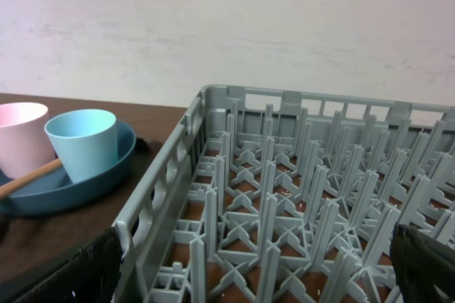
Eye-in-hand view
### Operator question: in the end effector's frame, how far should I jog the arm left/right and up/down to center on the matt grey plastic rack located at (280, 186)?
Right by 0.040m and down by 0.132m.

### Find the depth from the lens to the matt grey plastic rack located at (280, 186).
~0.380m.

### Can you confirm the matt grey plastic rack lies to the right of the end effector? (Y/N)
Y.

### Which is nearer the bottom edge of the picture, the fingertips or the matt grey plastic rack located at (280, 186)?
The fingertips.

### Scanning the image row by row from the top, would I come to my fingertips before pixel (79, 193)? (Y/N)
N.

